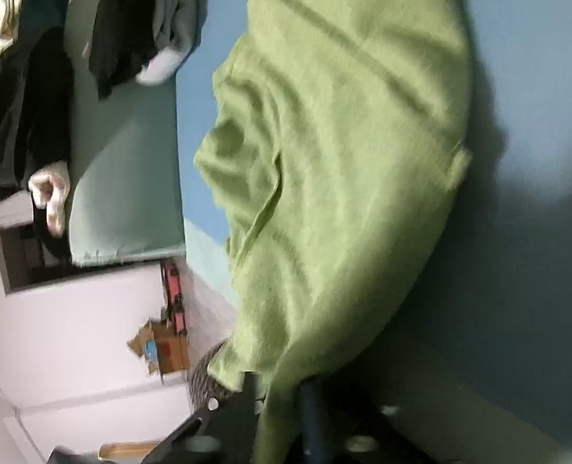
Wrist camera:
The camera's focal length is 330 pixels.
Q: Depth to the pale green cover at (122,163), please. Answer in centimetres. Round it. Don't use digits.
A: forty-nine centimetres
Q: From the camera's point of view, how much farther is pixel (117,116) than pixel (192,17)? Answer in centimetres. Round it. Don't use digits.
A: fourteen centimetres
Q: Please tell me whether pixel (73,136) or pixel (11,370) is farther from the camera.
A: pixel (11,370)
